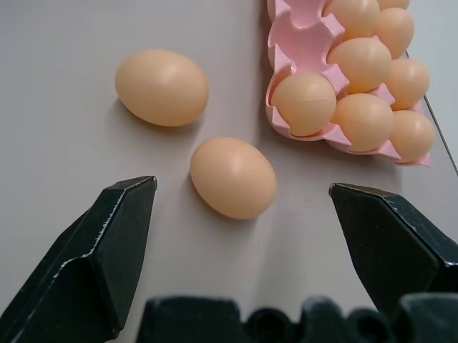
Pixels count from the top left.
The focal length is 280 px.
estimated width of the egg seen at [161, 86]: 2 inches
the egg seen at [161, 86] z distance from camera: 5 inches
